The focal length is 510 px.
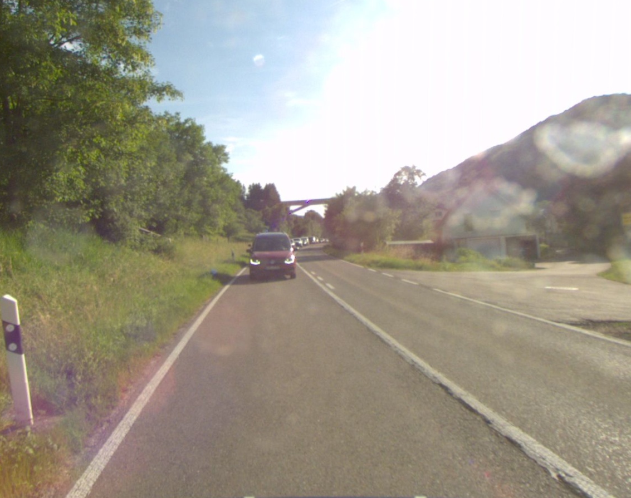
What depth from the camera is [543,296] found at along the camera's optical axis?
14.4 m

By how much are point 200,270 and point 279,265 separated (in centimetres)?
370

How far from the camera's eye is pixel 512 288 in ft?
53.9

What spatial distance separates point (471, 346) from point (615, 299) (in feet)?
28.2

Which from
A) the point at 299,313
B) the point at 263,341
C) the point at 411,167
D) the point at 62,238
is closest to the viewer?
the point at 263,341

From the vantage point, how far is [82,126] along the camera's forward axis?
40.4 ft

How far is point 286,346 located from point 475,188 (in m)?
53.4

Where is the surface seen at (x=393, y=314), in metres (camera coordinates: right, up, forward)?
(1.48, -1.33, 10.56)

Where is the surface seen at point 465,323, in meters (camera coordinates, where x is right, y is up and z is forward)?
(2.57, -1.32, 9.46)

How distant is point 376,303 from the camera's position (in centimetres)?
1233

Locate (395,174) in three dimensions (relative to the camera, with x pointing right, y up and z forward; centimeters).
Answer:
(664, 649, 4577)

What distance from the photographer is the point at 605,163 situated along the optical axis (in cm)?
5860

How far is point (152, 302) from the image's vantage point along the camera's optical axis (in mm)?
11862

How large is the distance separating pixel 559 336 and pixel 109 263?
515 inches

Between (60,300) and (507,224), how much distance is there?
53580 millimetres

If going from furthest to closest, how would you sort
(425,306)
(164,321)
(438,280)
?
(438,280) → (425,306) → (164,321)

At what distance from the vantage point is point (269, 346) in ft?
25.4

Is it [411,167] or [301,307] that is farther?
[411,167]

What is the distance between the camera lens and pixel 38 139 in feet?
38.9

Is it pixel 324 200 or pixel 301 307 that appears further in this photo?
pixel 324 200

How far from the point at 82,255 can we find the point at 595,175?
56.9 m

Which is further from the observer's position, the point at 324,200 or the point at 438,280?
the point at 324,200

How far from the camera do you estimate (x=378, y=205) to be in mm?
40177
